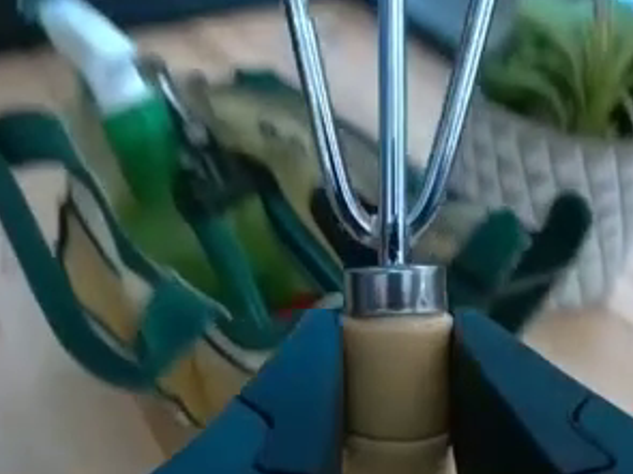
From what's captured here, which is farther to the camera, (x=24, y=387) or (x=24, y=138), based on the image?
(x=24, y=387)

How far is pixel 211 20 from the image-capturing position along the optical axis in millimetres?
708

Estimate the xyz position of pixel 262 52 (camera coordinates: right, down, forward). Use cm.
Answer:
(-5.0, -17.5, 66.2)

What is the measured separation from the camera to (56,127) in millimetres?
276

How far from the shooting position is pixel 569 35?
1.141 feet

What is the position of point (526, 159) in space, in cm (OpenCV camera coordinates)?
(10.9, -4.0, 35.6)

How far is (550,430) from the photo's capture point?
0.068 m

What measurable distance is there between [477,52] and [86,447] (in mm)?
301

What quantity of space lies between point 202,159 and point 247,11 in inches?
18.48

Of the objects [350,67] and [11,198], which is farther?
[350,67]

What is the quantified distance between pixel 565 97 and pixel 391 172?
0.279m

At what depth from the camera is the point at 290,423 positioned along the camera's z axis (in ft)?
0.227

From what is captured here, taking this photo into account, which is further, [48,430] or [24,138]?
[48,430]

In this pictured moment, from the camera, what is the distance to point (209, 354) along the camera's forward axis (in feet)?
0.752

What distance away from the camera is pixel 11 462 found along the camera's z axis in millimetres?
331

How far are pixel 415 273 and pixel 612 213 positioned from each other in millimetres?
311

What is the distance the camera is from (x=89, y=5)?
0.664 meters

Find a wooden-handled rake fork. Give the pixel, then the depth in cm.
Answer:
(393, 125), 10.2 cm

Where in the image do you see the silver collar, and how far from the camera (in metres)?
(395, 292), 0.095 metres
